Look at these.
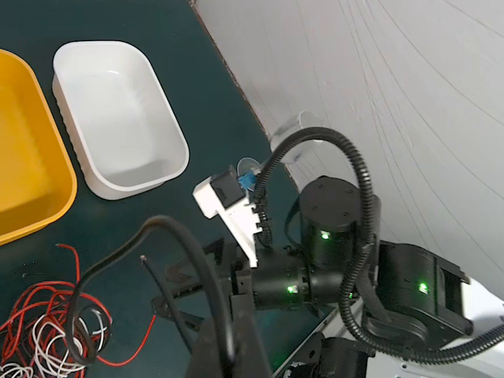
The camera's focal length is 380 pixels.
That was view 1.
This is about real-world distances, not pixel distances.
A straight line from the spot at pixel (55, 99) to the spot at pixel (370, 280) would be 50.3 centimetres long.
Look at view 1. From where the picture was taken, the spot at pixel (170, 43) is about 76.7 centimetres away.
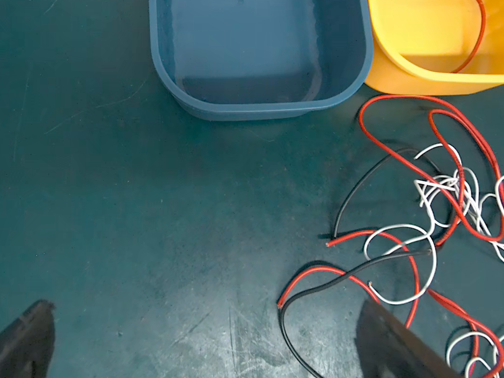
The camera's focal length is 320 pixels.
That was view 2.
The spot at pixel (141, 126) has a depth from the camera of 26.8 centimetres.
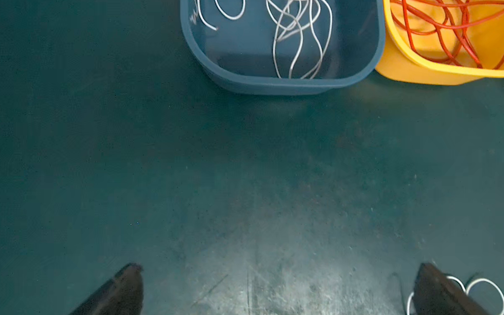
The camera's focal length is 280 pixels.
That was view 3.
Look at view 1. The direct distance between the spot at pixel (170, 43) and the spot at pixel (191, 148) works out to 23.9 centimetres.
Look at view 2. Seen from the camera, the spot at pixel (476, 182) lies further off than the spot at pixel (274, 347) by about 4.8 centimetres.
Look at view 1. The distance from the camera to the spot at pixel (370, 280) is 36.5 centimetres.
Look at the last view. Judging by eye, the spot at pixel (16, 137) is 24.1 centimetres from the camera.
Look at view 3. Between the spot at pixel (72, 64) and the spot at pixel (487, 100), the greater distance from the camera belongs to the spot at pixel (487, 100).
